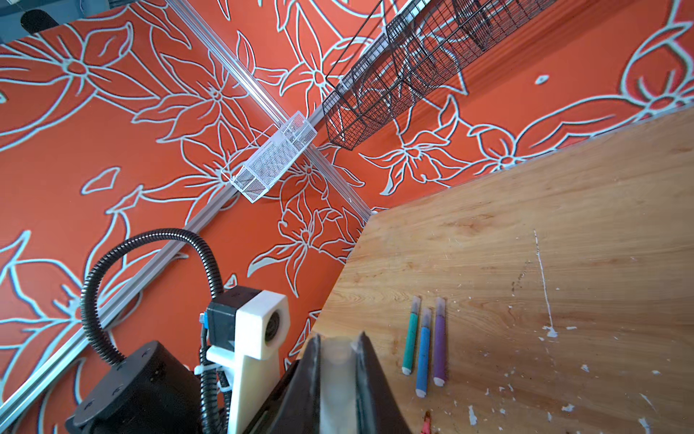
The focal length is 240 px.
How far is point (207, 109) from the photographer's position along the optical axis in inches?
28.70

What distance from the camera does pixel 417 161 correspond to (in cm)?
71.8

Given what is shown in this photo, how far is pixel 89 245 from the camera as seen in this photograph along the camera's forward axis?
1.711 feet

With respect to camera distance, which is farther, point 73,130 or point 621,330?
point 73,130

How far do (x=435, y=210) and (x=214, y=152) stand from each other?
0.65 meters

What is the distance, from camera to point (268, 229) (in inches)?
29.62

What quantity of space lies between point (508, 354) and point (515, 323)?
0.04 m

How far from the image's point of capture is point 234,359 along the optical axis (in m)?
0.15

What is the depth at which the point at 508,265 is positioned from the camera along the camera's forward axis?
0.41 metres

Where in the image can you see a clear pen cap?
(336, 370)

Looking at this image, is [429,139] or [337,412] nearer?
[337,412]

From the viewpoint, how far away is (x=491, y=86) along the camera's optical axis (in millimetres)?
508

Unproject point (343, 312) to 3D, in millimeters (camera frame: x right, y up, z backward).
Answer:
(11, -257, -649)

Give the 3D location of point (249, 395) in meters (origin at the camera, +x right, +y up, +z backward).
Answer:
(-0.059, -0.114, -0.160)

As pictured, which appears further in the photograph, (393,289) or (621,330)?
(393,289)

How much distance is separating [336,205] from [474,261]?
54.8 cm

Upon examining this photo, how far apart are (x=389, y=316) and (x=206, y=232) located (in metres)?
0.51

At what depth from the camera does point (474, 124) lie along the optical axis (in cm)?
57.2
